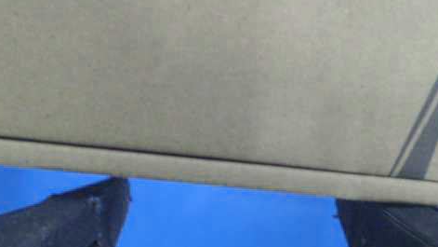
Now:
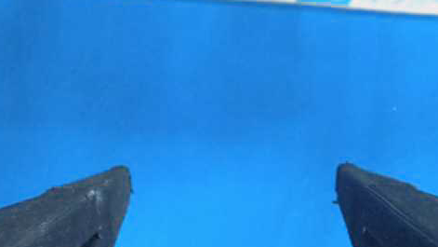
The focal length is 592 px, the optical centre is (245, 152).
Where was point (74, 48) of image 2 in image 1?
hidden
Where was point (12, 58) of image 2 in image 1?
hidden
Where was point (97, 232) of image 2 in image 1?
on the gripper
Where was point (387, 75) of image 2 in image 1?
out of view
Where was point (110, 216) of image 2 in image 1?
on the gripper
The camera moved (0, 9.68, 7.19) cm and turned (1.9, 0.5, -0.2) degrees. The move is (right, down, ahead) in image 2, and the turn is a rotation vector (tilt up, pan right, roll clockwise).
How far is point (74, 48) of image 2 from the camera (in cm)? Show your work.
In image 1: hidden, so can't triangulate
Estimated depth ≈ 24.8 cm
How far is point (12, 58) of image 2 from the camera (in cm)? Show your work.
In image 1: hidden, so can't triangulate
Estimated depth ≈ 24.7 cm
